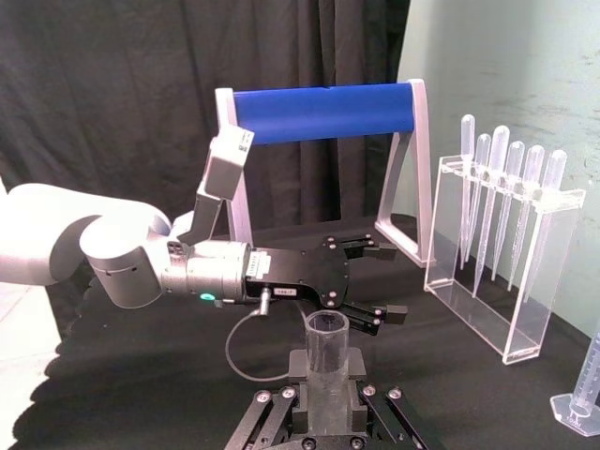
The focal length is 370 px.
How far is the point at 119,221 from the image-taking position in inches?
12.96

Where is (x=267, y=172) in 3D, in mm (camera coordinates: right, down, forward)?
(-105, -173, 1085)

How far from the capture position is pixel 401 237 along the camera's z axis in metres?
0.646

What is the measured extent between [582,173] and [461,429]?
58.7 cm

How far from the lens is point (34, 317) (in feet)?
5.443

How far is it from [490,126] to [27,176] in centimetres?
133.7

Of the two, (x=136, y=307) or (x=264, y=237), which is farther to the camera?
(x=264, y=237)

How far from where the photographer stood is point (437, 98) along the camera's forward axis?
108.4 cm

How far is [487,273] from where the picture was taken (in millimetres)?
544

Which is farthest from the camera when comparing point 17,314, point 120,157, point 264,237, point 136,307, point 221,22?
point 17,314

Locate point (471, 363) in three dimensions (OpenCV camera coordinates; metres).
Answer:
(0.178, 0.141, 0.390)

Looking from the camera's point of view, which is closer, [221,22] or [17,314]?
[221,22]

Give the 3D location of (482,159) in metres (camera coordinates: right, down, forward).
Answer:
(0.198, -0.079, 0.408)

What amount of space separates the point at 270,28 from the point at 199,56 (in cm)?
22.0

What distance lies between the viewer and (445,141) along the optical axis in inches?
42.10

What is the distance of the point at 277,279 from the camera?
0.335 meters

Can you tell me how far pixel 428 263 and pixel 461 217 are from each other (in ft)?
0.254

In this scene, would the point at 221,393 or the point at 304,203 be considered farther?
the point at 304,203

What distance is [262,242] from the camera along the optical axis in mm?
679

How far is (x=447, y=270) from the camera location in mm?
517

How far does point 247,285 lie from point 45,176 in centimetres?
113.2

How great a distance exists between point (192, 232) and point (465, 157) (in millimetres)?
322

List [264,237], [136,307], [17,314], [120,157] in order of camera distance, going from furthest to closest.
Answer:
[17,314], [120,157], [264,237], [136,307]
